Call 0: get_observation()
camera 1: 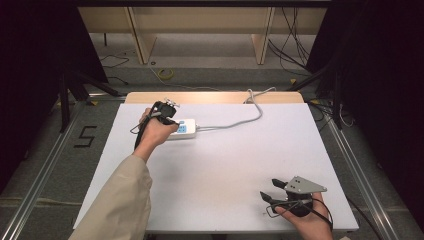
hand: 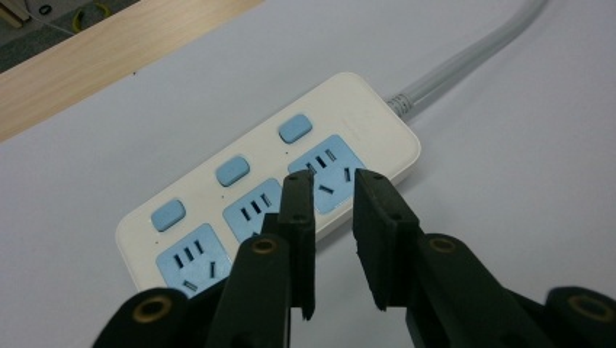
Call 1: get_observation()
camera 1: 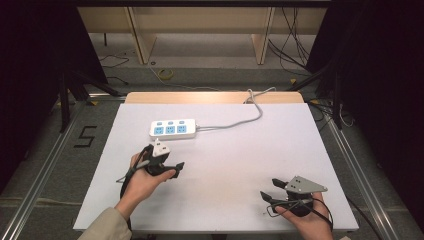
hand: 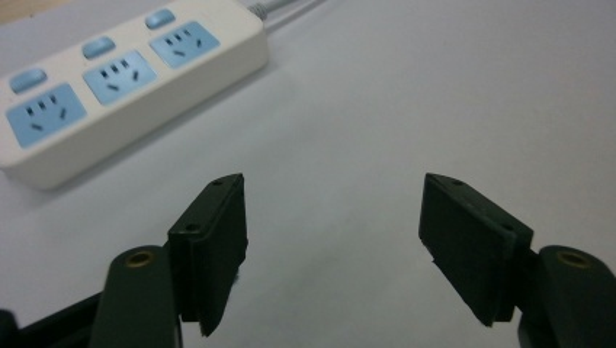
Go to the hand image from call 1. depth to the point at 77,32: 25.4 cm
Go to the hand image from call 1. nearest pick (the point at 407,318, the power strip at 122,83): the point at 407,318
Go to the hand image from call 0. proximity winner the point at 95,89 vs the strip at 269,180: the strip at 269,180
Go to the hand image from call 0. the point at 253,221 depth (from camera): 16.5 cm
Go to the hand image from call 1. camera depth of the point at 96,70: 18.4 cm
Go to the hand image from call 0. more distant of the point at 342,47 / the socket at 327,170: the point at 342,47
